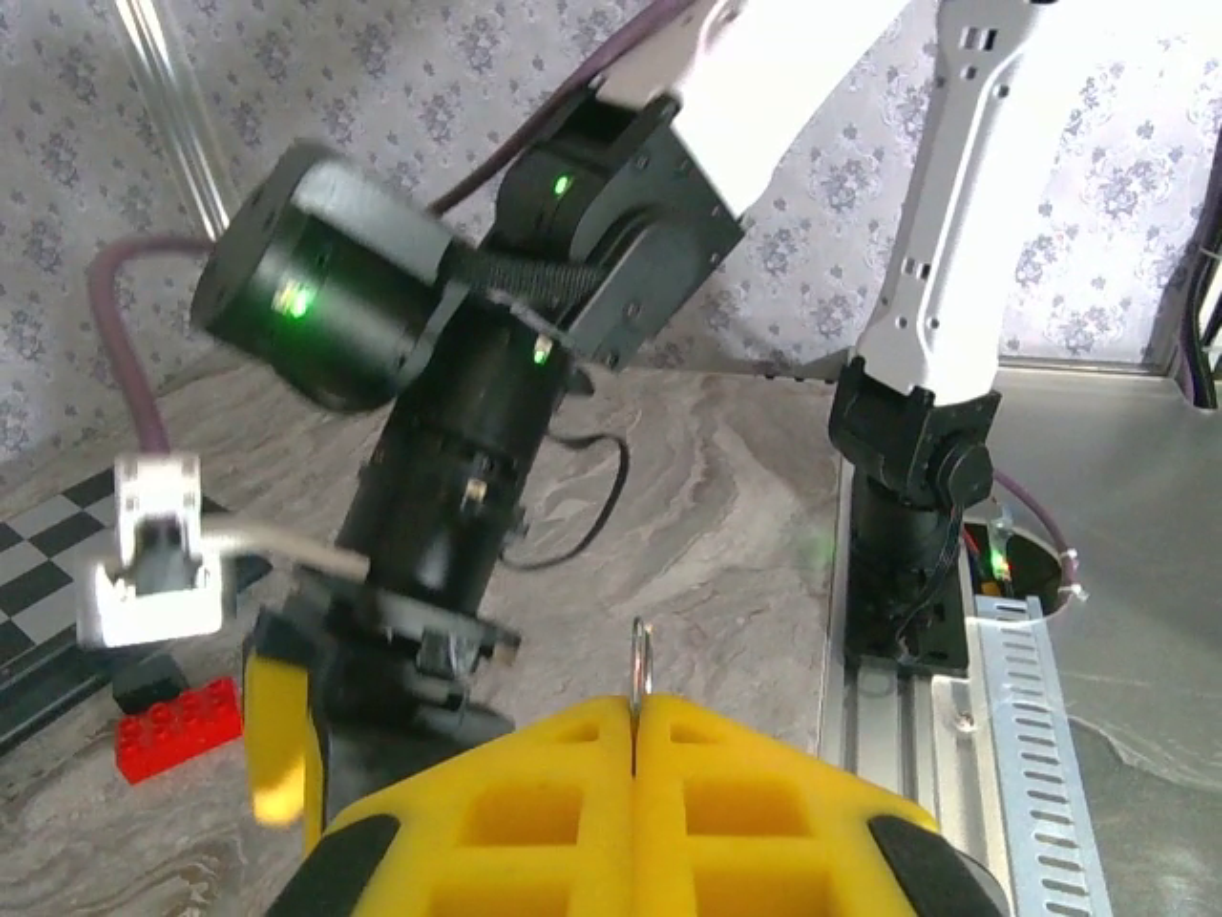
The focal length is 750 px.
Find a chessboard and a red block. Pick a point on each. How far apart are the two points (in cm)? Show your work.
Chessboard: at (52, 539), depth ≈ 53.1 cm
Red block: at (172, 734), depth ≈ 41.6 cm
Offset in the image plane ≈ 18.4 cm
Depth offset = 53.1 − 41.6 = 11.5 cm
Straight-line distance = √(offset in the image plane² + depth offset²) = √(18.4² + 11.5²) = 21.7 cm
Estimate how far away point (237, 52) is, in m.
0.770
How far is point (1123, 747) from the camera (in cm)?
39.0
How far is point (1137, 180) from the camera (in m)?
0.624
